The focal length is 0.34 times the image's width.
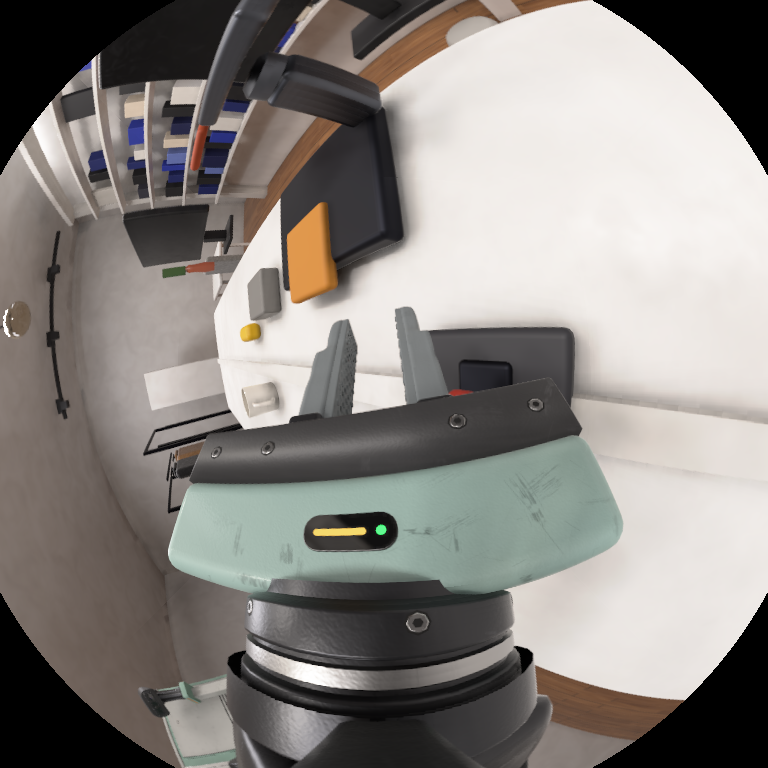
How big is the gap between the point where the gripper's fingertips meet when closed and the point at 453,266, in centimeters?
12.9

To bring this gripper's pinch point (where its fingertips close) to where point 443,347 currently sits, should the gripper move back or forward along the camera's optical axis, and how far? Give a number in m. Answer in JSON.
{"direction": "forward", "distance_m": 0.076}

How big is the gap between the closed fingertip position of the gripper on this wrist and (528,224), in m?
0.15

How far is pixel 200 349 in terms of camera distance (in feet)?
12.55

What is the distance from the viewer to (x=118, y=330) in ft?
8.96

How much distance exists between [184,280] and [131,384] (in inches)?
79.90

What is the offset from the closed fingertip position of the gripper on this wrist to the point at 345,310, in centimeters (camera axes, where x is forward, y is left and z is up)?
(22.1, 5.1, 7.5)

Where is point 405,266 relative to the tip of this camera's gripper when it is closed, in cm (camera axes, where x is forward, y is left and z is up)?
(11.9, -2.8, 9.6)

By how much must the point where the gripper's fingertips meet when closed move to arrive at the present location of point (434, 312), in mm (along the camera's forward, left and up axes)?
(105, -56, 39)

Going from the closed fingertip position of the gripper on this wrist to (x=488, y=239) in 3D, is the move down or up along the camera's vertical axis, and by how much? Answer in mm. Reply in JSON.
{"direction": "up", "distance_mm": 92}

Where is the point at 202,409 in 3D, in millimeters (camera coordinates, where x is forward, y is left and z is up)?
(3933, 3255, -457)

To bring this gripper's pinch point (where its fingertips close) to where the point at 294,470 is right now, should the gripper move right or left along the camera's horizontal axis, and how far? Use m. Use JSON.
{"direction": "left", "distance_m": 0.017}

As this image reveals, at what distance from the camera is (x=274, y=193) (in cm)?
259.1

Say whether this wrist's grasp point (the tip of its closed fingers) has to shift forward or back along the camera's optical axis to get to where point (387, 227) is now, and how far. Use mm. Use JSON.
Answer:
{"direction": "forward", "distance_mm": 86}

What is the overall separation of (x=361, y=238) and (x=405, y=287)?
75 millimetres

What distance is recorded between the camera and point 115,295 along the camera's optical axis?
2.59 metres

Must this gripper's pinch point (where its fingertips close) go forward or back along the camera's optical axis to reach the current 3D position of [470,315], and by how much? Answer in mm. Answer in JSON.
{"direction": "forward", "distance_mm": 75}

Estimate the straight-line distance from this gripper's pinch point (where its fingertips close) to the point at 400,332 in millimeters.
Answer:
33

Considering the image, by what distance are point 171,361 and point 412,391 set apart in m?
5.01

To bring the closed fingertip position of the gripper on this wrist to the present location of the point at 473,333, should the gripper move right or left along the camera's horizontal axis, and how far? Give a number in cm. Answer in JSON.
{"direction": "right", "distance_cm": 7.7}
